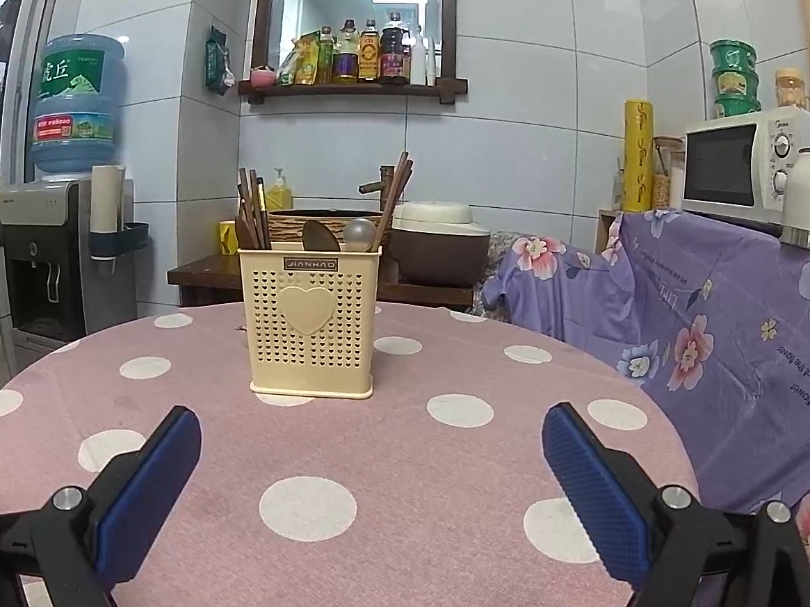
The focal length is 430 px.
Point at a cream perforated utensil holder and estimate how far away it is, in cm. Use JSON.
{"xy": [308, 302], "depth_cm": 41.6}
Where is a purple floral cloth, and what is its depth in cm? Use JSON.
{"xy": [713, 302], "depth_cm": 63.2}
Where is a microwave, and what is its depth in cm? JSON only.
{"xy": [725, 189], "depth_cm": 72.1}
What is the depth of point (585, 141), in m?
1.278
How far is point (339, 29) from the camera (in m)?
1.271
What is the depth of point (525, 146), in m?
1.313
